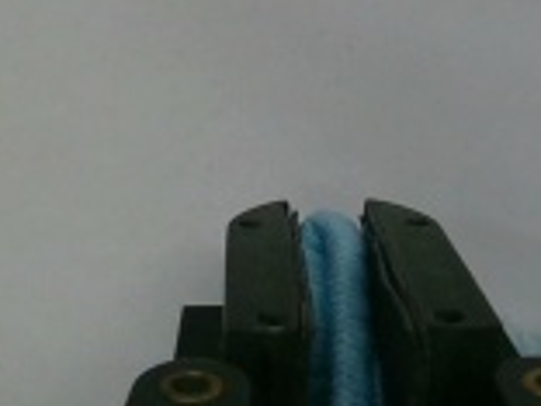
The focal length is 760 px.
Determine the additional camera distance of the spot at pixel (x=78, y=275) over the spot at pixel (x=466, y=404). -> ~0.047 meters
I'd like the distance from the camera to the spot at pixel (x=497, y=43). -> ~0.143 meters
depth from camera for the spot at pixel (x=452, y=57) -> ~0.141 meters
Which is the closer of the two, the spot at pixel (x=393, y=15) or the spot at pixel (x=369, y=209)? -> the spot at pixel (x=369, y=209)
Let me know the depth of the spot at pixel (x=383, y=272). -> ~0.087 meters
what's the real distance the spot at pixel (x=393, y=15) to the spot at pixel (x=466, y=404) -> ~0.089 meters
